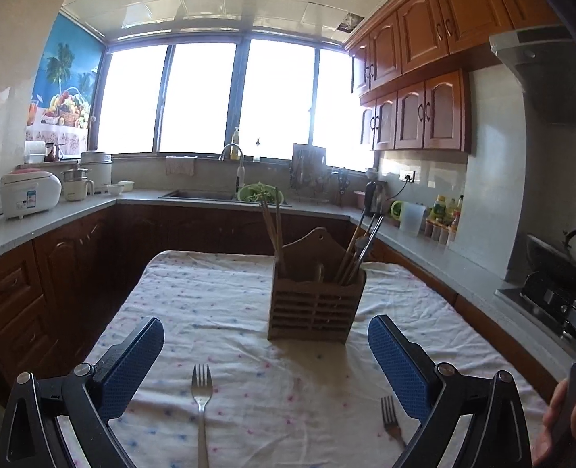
Operator: Estimate how far from the lens the spot at (416, 283) is. In centimeters, please. Answer in JSON.
Robot: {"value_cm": 67.9}
Operator: Is the wooden utensil holder less than 20 centimetres from the camera? Answer in JSON.
Robot: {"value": false}
Operator: Give a pixel on the tablecloth, and its distance along the optical axis in centimeters. Answer in JSON.
Robot: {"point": [236, 300], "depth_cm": 49.7}
Operator: what depth is the spot at (289, 36) at
In centimeters, please. Answer in JSON.
Robot: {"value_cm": 172.1}
